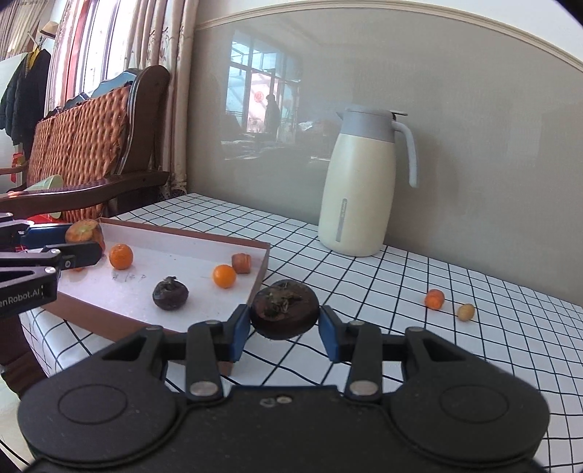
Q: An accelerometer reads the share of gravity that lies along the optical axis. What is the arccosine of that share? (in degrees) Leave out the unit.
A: 67
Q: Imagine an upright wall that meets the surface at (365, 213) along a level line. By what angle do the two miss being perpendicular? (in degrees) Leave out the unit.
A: 87
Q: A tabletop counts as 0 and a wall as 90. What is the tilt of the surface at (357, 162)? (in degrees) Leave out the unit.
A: 82
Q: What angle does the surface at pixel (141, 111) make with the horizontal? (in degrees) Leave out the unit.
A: 89
